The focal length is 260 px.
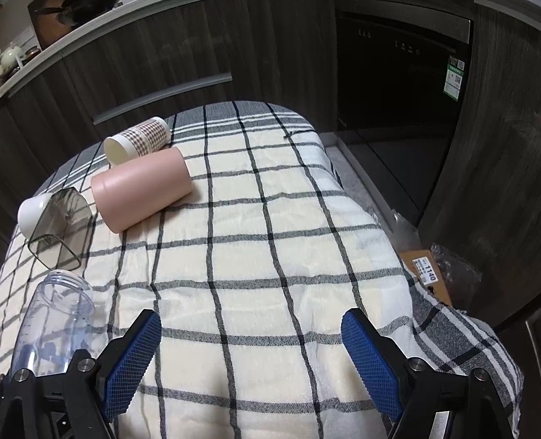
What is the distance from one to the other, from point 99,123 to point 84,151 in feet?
1.65

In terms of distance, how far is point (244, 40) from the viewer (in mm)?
741

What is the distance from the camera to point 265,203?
0.894 feet

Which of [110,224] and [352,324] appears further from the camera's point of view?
[110,224]

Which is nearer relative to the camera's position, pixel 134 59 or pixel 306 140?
pixel 306 140

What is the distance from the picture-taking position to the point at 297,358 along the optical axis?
0.16 meters

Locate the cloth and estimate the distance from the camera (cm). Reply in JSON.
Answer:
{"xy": [268, 240], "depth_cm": 23.9}

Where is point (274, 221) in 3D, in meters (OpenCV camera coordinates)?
(0.004, 0.002, 0.254)

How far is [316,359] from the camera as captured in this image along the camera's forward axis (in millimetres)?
160

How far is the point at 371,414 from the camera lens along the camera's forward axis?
124 millimetres

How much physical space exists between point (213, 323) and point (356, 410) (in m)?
0.13

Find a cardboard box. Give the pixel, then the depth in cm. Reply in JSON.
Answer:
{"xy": [427, 273], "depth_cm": 43.2}

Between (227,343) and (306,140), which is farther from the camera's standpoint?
(306,140)

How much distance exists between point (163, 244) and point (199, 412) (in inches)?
6.71

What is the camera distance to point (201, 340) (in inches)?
7.02

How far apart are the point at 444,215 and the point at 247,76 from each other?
79.3 cm

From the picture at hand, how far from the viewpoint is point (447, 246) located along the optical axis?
1.616 feet

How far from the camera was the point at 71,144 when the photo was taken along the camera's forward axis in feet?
2.73

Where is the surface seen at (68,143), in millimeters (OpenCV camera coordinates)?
(-873, -365, 825)
